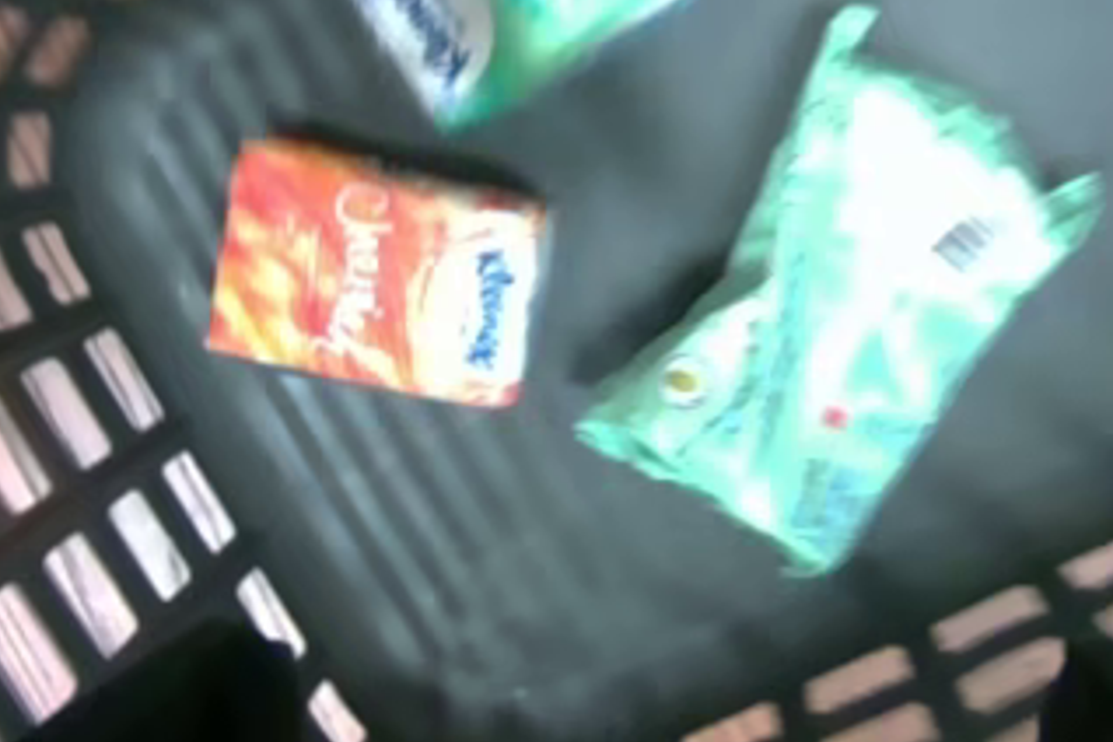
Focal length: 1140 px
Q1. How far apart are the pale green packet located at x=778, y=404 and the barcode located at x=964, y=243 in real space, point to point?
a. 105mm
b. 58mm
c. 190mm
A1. b

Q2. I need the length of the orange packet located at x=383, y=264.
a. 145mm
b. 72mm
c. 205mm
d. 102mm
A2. b

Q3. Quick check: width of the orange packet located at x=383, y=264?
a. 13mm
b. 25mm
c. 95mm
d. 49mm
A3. d

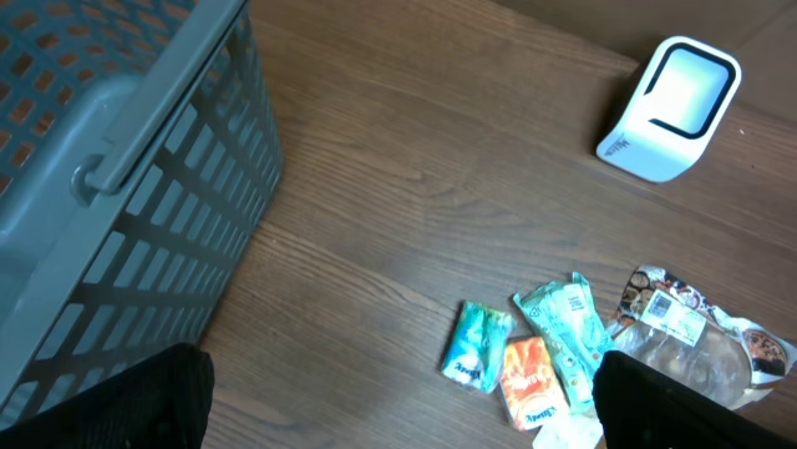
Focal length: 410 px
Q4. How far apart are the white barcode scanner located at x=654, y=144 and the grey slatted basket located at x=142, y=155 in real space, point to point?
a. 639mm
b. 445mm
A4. b

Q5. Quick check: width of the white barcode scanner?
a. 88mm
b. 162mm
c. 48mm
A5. a

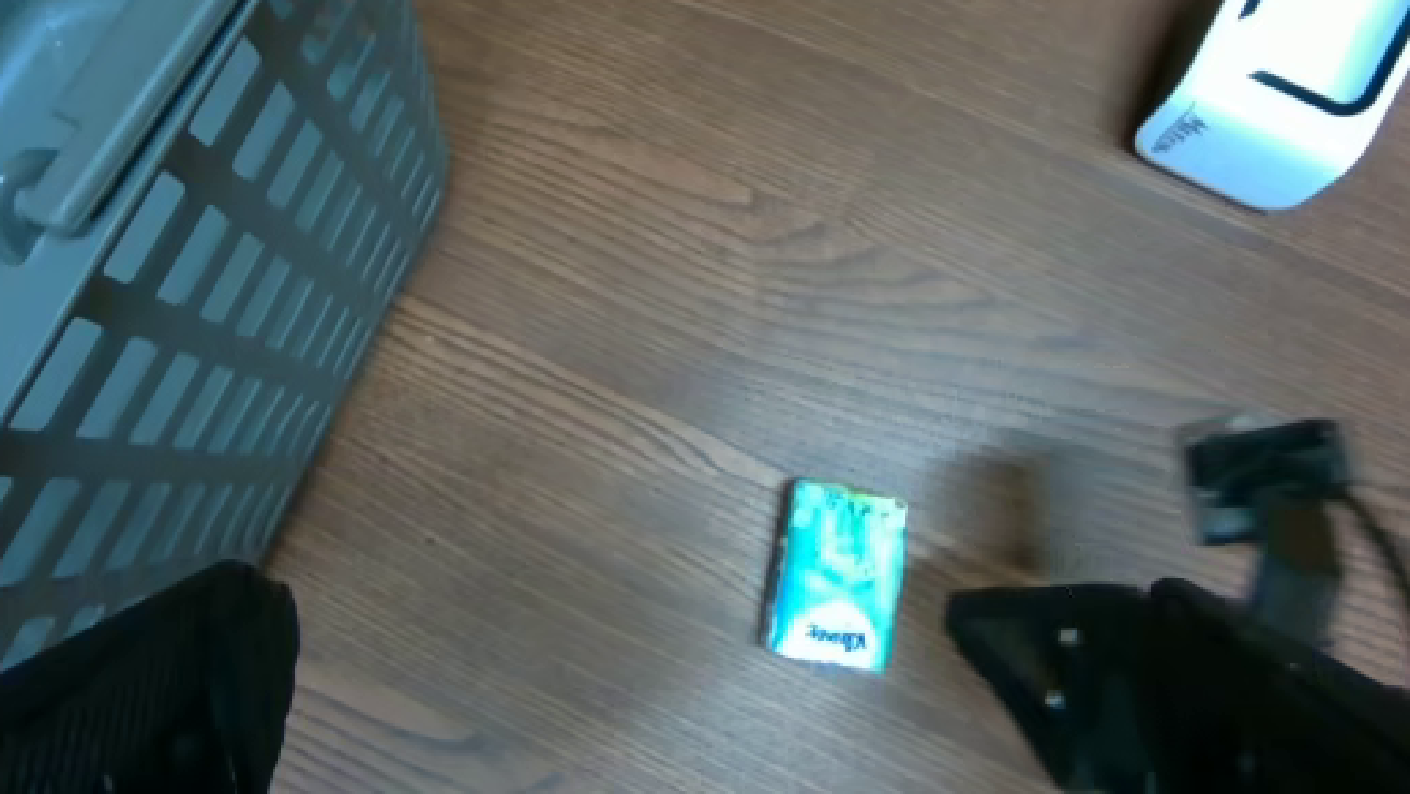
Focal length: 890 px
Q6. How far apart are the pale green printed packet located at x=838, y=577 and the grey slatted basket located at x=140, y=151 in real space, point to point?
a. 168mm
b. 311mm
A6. b

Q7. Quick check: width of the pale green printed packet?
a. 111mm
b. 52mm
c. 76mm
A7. b

